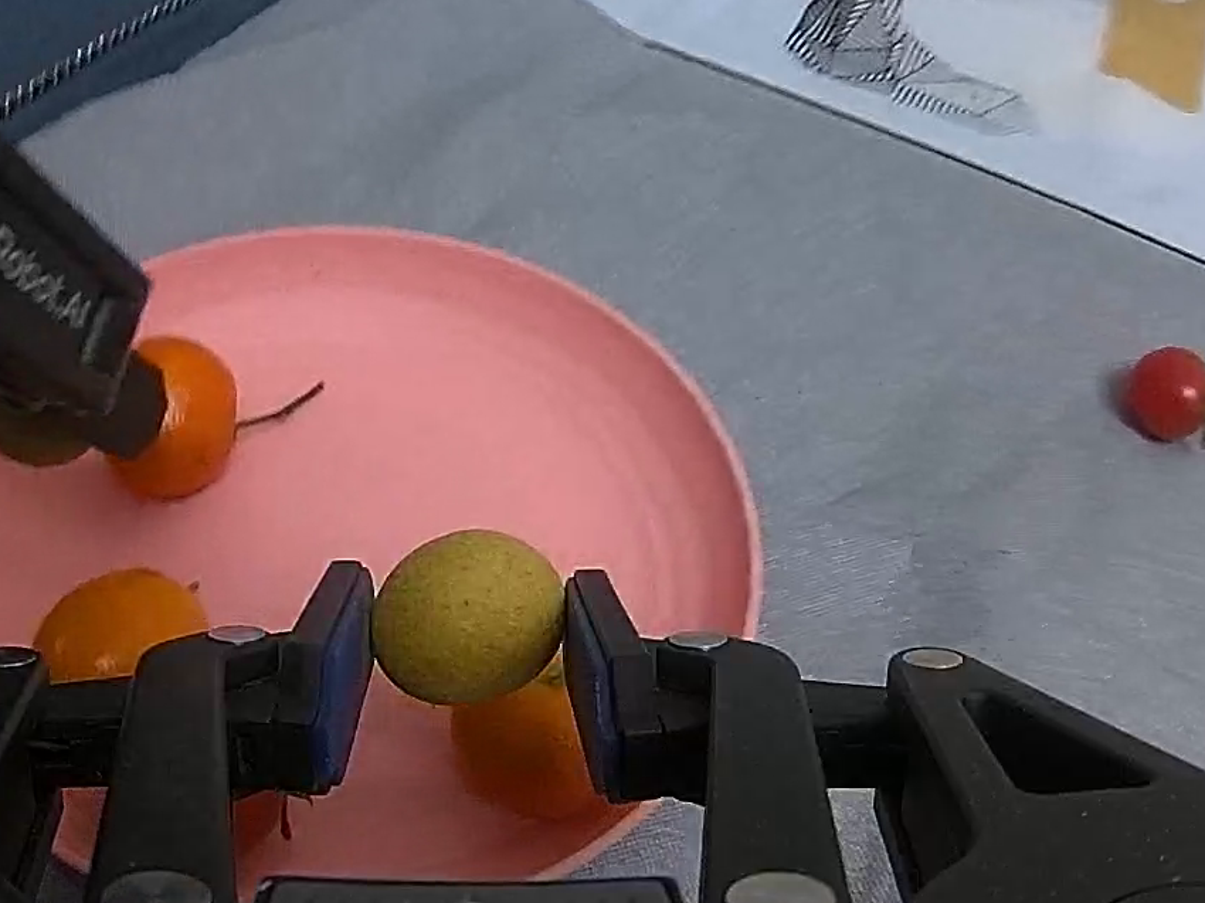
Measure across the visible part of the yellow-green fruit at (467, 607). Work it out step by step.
Physical size ≈ 2.3 cm
Edges: (467, 532), (467, 702)
Size in pixels = 702 - 532 = 170 px
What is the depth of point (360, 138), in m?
0.379
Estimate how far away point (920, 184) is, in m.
0.393
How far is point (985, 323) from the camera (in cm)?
33.7
